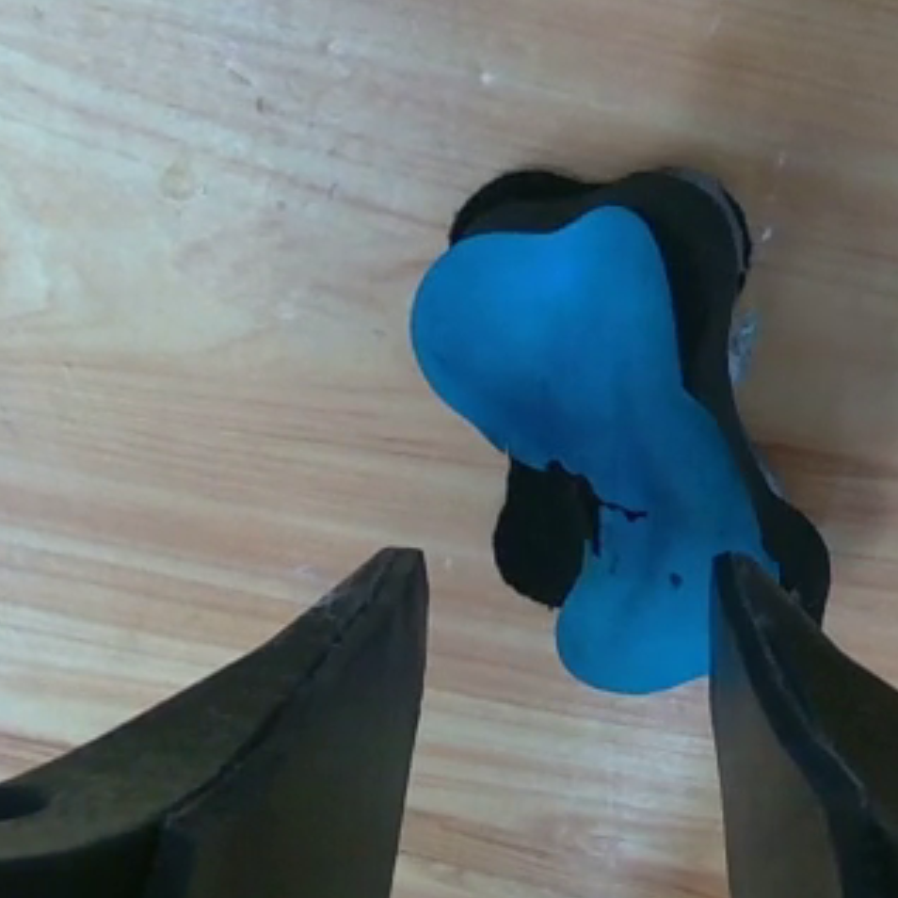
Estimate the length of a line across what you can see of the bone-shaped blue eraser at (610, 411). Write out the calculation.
Physical span ≈ 6.9 cm
Opposite edges: (552, 171), (677, 684)
Apparent span = √((677 - 552)² + (684 - 171)²) = 528 px
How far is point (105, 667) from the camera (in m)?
0.213
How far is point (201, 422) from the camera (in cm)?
18.2
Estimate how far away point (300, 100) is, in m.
0.153
